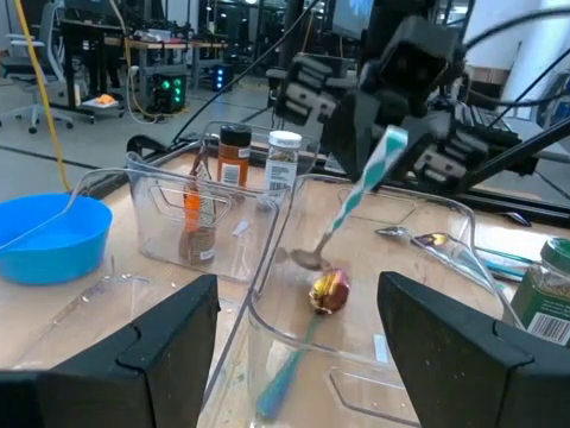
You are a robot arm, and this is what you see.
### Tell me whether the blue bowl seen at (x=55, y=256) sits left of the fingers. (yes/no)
Yes

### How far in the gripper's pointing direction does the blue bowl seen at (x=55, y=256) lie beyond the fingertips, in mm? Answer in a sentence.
The axial distance from the jaws to the blue bowl seen at (x=55, y=256) is 208mm.

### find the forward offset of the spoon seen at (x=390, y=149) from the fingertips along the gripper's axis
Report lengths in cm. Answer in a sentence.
Looking down the gripper's axis, the fingertips are behind the spoon seen at (x=390, y=149) by 16.6cm.

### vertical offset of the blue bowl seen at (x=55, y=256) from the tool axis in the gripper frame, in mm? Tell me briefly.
Move the gripper 91mm down.

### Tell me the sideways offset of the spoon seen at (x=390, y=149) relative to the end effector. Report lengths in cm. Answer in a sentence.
To line the gripper up with the spoon seen at (x=390, y=149), it needs to move 7.8cm right.

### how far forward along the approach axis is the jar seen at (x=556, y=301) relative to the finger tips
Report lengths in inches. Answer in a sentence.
The along-axis distance from the fingertips to the jar seen at (x=556, y=301) works out to 6.6in.

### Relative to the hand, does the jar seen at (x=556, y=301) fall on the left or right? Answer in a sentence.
For alignment with the jar seen at (x=556, y=301), the direction of travel is right.

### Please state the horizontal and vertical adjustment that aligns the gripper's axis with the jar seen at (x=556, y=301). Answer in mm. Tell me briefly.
Move the gripper 226mm right and 111mm down.

